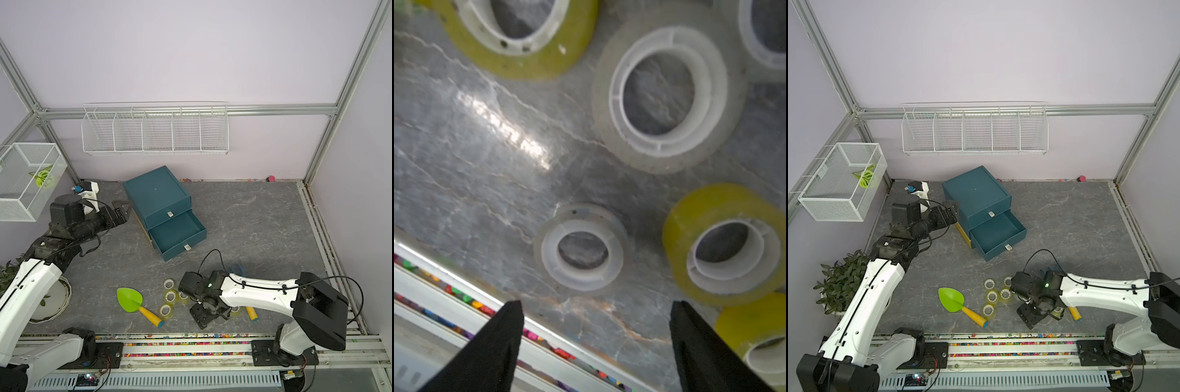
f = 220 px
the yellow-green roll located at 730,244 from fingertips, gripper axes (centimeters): 6.6 right; 1.8 up; 2.3 forward
